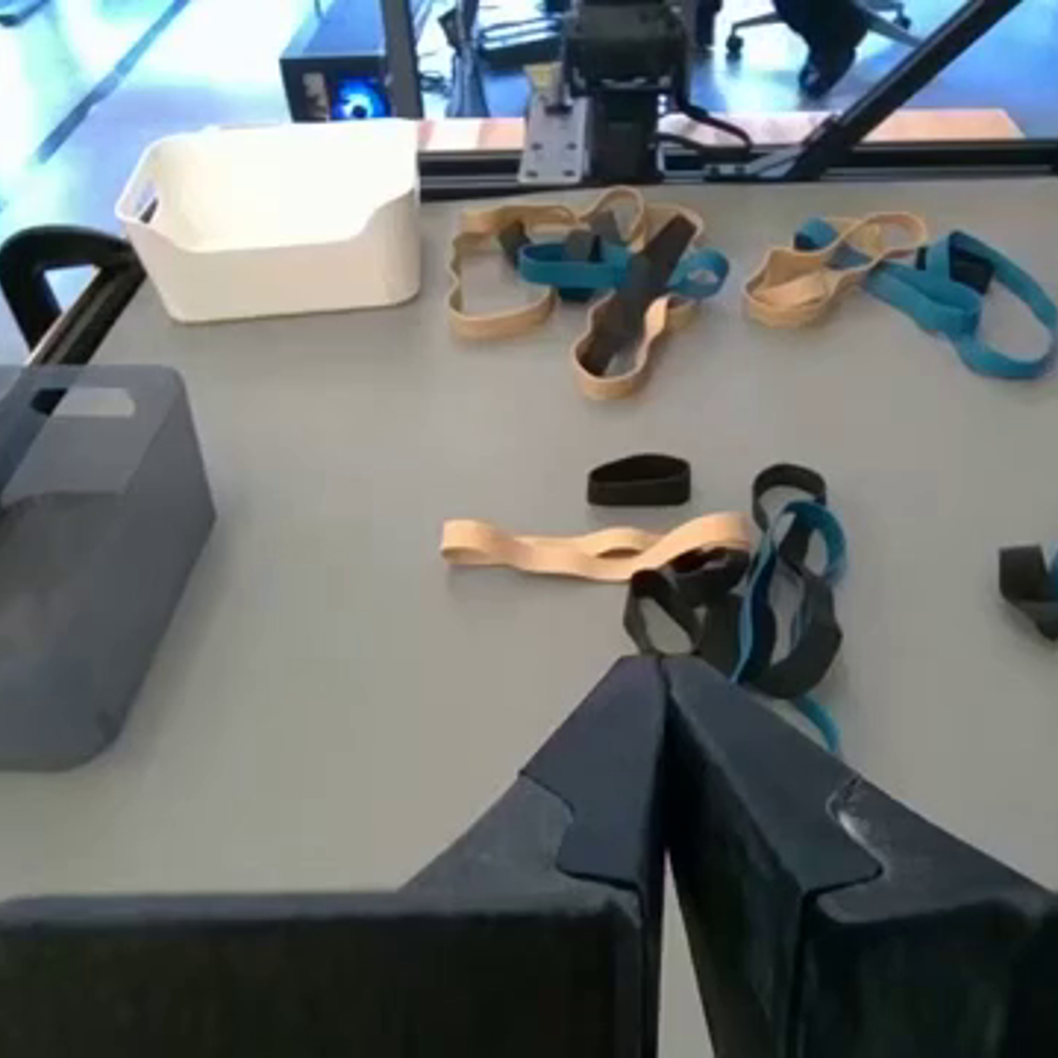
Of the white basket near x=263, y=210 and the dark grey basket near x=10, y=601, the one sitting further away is the white basket.
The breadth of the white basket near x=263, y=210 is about 18.4 centimeters.
